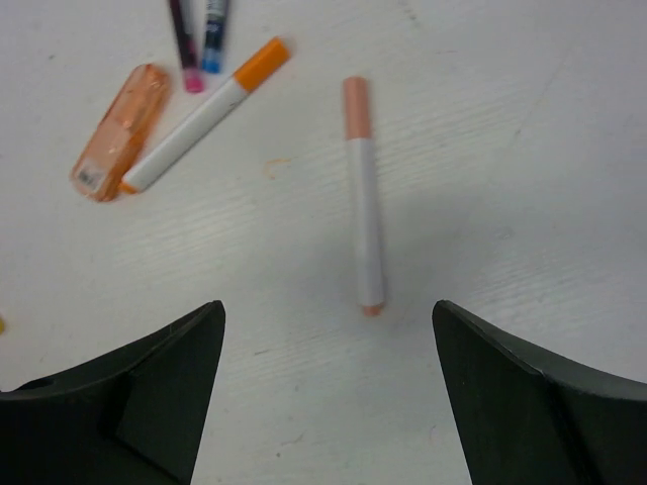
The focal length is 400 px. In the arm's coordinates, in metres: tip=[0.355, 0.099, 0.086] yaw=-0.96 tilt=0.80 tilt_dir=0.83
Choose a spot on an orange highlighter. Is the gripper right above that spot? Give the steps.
Orange highlighter: pixel (111, 152)
Going straight down, the gripper lands at: (357, 269)
Gap right in the picture ~ -0.137 m
Gap up in the picture ~ 0.066 m
Picture right, in the arm's axes = (cos(yaw), sin(yaw)) = (cos(-0.96), sin(-0.96)) = (0.574, -0.819)
Picture up, in the arm's axes = (-sin(yaw), cos(yaw)) = (0.819, 0.574)
Move = gap right * picture right + gap up * picture up = -0.137 * (0.574, -0.819) + 0.066 * (0.819, 0.574) = (-0.025, 0.150) m
New position = tip + move = (0.355, 0.099) + (-0.025, 0.150) = (0.330, 0.249) m
Distance to move = sqrt((-0.025)**2 + 0.150**2) = 0.152 m
Lined up (within 0.02 m)? 0.152 >= 0.02, so no
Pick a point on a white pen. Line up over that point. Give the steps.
White pen: pixel (362, 172)
Going straight down, the gripper lands at: (357, 269)
Gap right in the picture ~ 0.003 m
Gap up in the picture ~ 0.052 m
Picture right, in the arm's axes = (cos(yaw), sin(yaw)) = (cos(-0.96), sin(-0.96)) = (0.574, -0.819)
Picture up, in the arm's axes = (-sin(yaw), cos(yaw)) = (0.819, 0.574)
Move = gap right * picture right + gap up * picture up = 0.003 * (0.574, -0.819) + 0.052 * (0.819, 0.574) = (0.044, 0.027) m
New position = tip + move = (0.355, 0.099) + (0.044, 0.027) = (0.399, 0.126) m
Distance to move = sqrt(0.044**2 + 0.027**2) = 0.052 m
Already lined up (within 0.02 m)? 0.052 >= 0.02, so no
